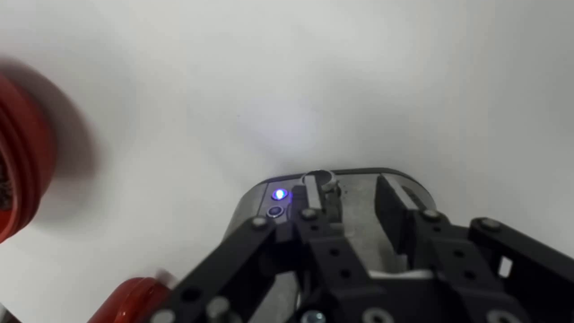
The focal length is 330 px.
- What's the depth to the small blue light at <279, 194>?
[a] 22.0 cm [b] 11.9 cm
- a
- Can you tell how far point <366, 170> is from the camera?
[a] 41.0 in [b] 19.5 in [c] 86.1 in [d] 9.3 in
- d
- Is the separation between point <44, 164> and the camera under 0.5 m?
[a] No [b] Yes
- b
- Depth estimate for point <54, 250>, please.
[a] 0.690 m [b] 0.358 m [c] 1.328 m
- b
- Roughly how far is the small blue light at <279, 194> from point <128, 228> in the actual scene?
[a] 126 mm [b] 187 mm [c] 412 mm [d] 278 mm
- b
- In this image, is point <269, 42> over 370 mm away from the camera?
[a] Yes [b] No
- b
